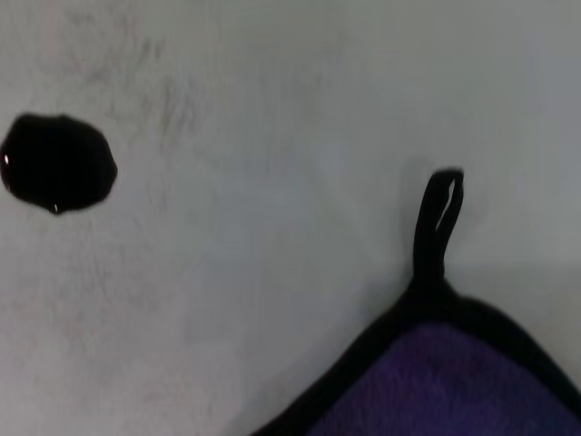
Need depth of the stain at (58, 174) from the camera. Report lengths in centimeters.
About 20.9 cm
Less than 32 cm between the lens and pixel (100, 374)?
Yes
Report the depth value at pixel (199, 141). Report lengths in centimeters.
About 22.2 cm
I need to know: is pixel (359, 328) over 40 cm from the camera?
No
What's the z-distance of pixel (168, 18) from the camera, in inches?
About 9.2 in
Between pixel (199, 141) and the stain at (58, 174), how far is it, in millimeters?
About 54 mm
